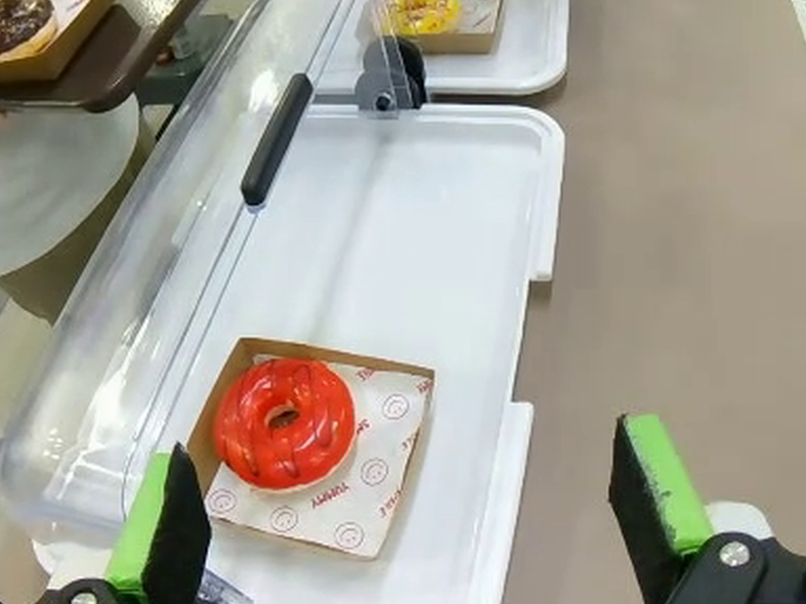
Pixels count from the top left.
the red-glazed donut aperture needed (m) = 0.089
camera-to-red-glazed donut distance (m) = 0.480
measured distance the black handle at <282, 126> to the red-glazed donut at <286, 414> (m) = 0.190
